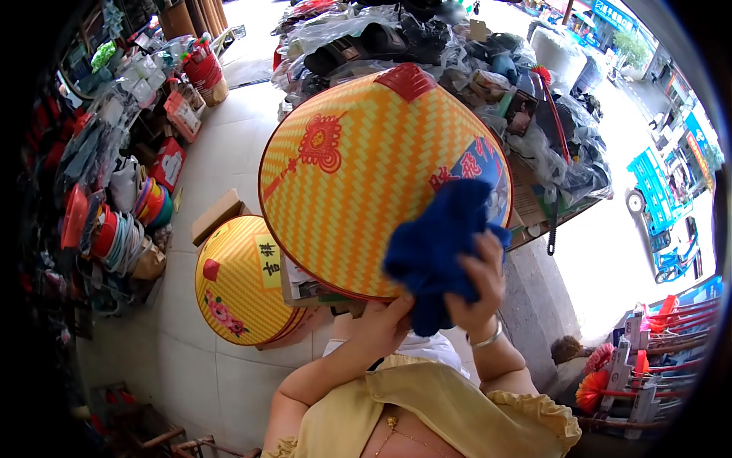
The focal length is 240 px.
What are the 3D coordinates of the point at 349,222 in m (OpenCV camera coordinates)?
(-0.025, 0.001, 0.255)

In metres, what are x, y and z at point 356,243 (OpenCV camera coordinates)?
(-0.017, 0.024, 0.258)

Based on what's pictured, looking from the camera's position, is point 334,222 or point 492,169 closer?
point 334,222

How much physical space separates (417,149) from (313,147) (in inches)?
4.75

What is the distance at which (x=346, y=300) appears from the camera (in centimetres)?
40.2

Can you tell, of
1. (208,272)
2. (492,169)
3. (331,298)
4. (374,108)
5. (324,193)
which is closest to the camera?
(374,108)

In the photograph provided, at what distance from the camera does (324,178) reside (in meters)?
0.253

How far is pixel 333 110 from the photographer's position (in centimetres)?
24.9

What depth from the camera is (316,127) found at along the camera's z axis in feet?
0.848

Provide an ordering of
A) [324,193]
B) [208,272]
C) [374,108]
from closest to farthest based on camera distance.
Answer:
[374,108] → [324,193] → [208,272]

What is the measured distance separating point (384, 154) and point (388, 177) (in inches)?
0.94

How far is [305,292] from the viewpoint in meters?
0.407

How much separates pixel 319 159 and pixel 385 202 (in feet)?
0.295

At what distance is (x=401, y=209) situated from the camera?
9.57 inches

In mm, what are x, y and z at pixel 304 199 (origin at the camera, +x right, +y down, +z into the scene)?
(-80, -26, 269)

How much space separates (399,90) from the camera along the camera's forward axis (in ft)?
0.674

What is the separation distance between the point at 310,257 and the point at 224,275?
14.76 inches

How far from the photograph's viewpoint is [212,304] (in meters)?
0.507

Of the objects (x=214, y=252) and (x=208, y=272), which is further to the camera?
(x=214, y=252)

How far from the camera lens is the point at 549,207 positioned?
0.470 m

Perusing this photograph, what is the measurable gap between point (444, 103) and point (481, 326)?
266 mm

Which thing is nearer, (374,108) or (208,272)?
(374,108)

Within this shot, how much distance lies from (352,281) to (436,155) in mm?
171
